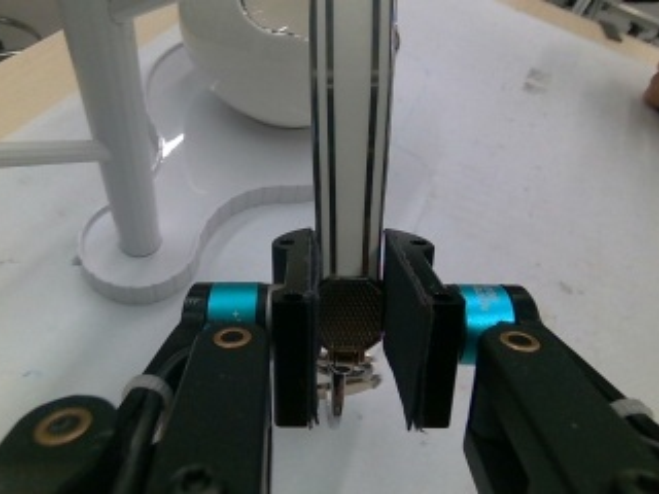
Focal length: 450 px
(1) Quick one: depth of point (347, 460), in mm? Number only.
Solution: 196
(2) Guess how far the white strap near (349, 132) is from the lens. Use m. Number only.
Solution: 0.081
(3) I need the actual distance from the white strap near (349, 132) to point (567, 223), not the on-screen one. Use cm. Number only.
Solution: 29.5
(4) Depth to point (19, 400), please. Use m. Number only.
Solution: 0.177
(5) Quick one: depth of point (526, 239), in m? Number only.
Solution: 0.305
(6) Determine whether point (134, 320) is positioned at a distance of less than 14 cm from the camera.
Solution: No
